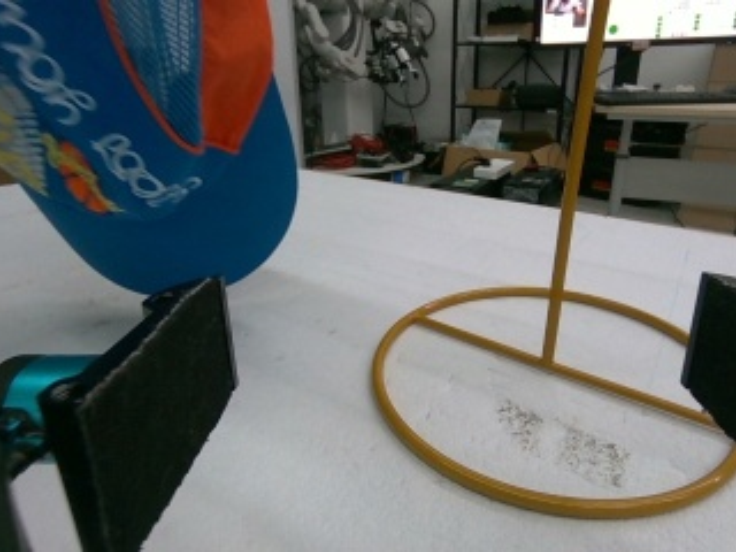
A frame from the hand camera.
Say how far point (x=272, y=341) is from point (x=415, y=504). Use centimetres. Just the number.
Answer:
12.3
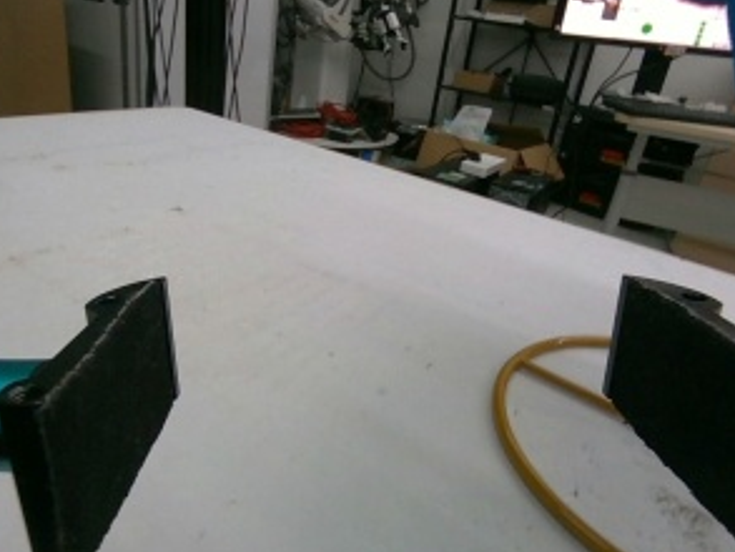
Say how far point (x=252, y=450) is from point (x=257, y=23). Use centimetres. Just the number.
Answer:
251.5
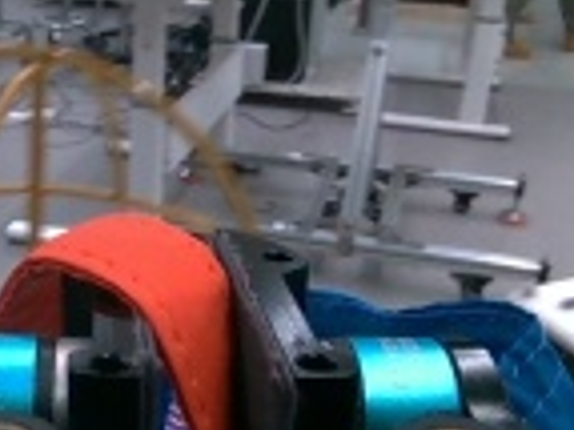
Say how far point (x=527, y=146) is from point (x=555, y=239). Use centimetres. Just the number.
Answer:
80.2
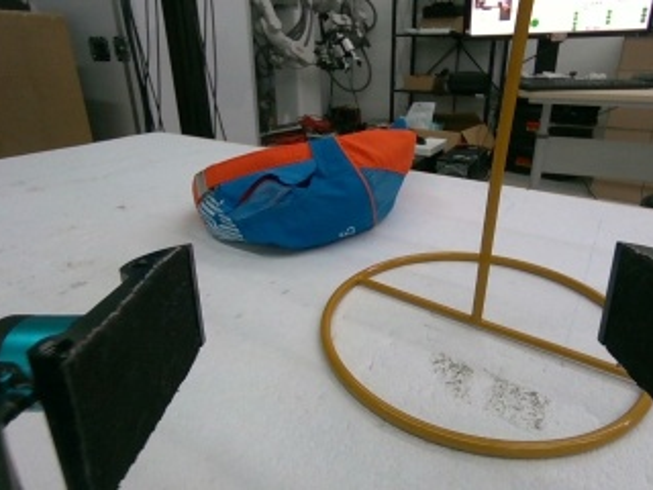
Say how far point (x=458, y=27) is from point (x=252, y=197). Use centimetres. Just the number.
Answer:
302.9
